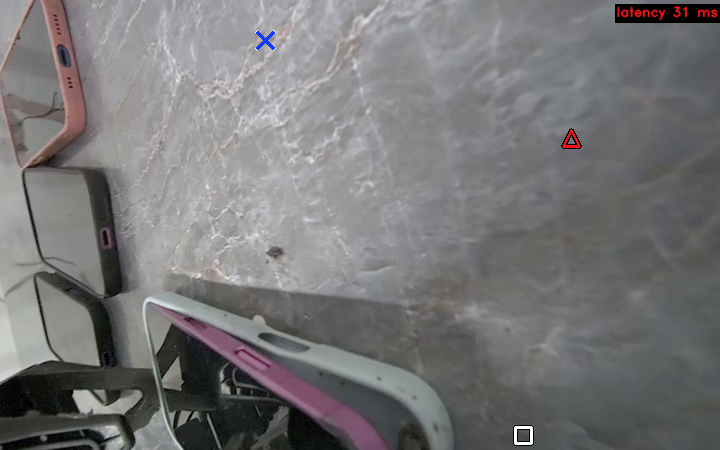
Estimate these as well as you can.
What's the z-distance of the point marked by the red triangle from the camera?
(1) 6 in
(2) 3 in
2
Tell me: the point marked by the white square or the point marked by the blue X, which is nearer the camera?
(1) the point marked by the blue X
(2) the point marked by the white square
2
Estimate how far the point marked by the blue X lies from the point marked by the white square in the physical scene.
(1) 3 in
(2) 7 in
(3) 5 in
3
